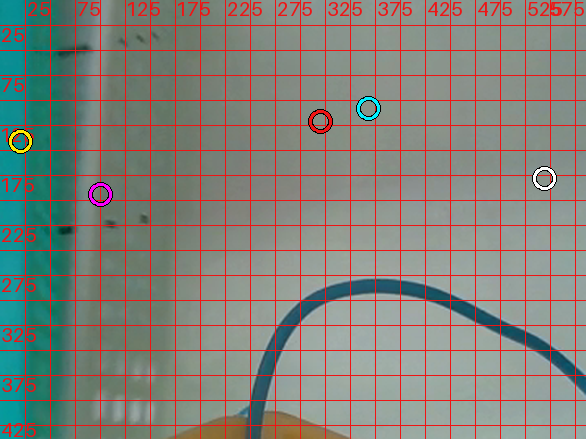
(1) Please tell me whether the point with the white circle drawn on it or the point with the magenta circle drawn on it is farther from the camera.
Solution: The point with the white circle drawn on it
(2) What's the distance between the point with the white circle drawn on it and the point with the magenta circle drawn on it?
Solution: About 184 millimetres
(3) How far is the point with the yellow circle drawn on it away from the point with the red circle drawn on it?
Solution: About 147 millimetres
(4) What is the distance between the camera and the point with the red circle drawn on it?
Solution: About 300 millimetres
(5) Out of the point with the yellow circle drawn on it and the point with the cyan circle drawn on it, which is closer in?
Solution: The point with the yellow circle drawn on it
